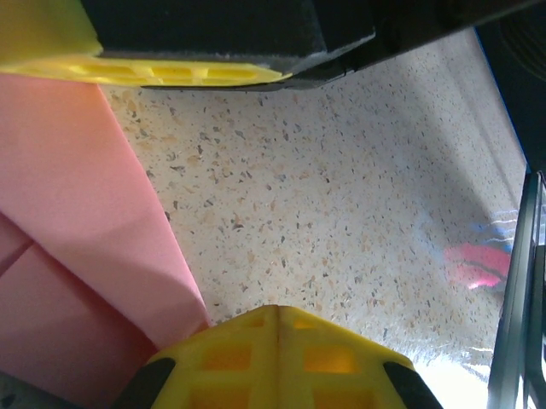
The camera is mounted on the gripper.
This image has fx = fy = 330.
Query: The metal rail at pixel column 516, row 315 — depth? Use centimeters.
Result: ~28.2 cm
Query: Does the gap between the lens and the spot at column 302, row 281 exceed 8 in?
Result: no
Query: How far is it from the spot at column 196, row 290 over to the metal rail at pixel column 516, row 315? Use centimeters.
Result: ~30.8 cm
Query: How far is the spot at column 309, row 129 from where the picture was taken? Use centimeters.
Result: ~14.4 cm
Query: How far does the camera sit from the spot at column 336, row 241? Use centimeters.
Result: ~13.8 cm
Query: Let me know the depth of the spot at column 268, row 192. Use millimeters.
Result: ~119 mm
